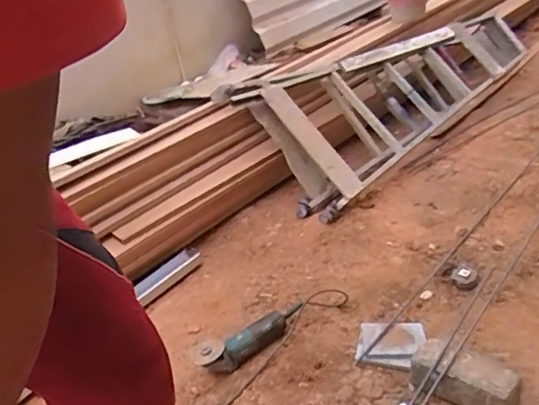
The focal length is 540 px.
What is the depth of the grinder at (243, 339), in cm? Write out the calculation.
Opposite edges: (196, 358), (302, 304)
Real size: about 30.8 cm
Size in the image = sqrt((302 - 196)^2 + (358 - 304)^2) = 119 px
Depth = focal length * real size / size in the image = 540 * 30.8 / 119 = 139.8 cm
